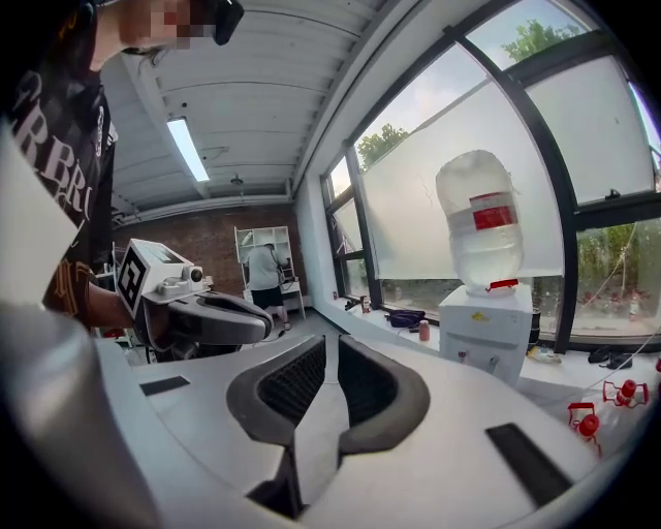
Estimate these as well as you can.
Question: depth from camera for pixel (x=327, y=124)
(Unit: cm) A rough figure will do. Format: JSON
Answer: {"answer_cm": 160}

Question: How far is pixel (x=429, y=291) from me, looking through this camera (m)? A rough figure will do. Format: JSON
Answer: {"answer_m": 1.24}

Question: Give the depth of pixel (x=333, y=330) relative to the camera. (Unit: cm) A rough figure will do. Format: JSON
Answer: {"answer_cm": 226}

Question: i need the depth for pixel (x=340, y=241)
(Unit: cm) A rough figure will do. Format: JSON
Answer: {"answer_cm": 259}

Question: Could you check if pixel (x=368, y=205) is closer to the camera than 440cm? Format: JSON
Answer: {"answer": true}

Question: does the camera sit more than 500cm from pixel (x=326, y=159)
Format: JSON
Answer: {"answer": false}

